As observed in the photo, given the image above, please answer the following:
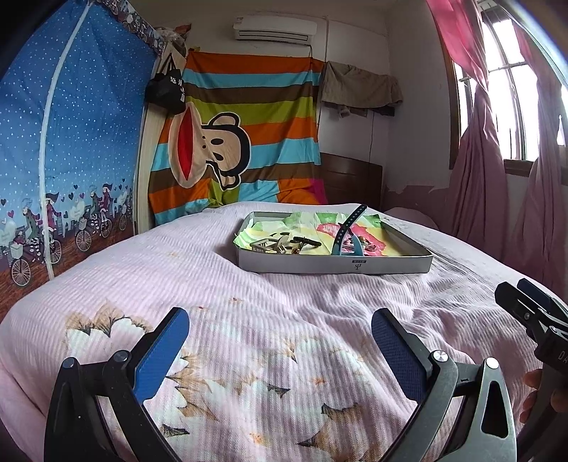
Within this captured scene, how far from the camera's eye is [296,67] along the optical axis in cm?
151.6

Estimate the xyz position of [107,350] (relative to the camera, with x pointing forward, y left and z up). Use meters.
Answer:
(0.097, 0.113, -0.067)

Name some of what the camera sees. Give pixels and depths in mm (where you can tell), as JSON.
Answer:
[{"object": "air conditioner", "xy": [275, 27]}, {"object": "blue band", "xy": [346, 227]}, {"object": "blue polka-dot fabric wardrobe", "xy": [71, 141]}, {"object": "shallow grey tray", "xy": [333, 265], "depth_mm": 318}, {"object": "bed", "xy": [212, 284], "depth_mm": 241}]

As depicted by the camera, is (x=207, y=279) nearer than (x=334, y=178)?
Yes

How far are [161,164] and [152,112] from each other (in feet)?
1.299

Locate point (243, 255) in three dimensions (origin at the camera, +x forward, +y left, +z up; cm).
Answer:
(31.1, 5.4, -1.1)

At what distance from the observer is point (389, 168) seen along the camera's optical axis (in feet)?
5.844

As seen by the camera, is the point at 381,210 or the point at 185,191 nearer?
the point at 185,191

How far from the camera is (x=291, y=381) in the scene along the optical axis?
5.56 inches

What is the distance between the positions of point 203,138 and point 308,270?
1.525 meters

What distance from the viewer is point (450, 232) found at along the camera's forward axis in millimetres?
993

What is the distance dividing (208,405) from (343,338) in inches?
5.81

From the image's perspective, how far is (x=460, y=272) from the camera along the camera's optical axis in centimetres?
30.5

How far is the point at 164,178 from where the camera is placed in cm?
132.5

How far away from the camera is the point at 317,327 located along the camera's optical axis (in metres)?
0.199

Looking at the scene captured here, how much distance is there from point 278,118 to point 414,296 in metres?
1.760

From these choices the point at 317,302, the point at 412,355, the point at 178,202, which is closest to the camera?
the point at 412,355

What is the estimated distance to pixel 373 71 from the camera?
1.510 metres
